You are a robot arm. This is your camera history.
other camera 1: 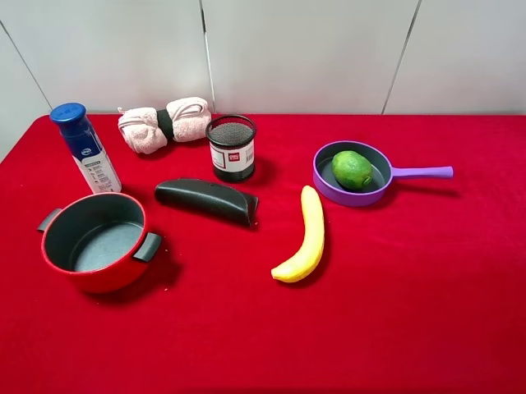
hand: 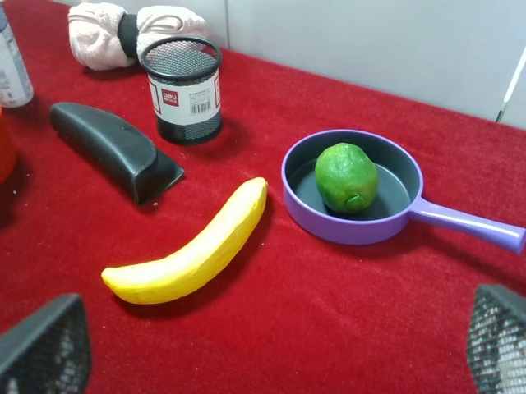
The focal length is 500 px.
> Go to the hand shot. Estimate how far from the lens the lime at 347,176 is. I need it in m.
Approx. 0.485 metres
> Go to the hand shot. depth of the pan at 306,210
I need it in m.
Approx. 0.488 metres
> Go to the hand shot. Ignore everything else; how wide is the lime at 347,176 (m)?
Approx. 0.062 metres
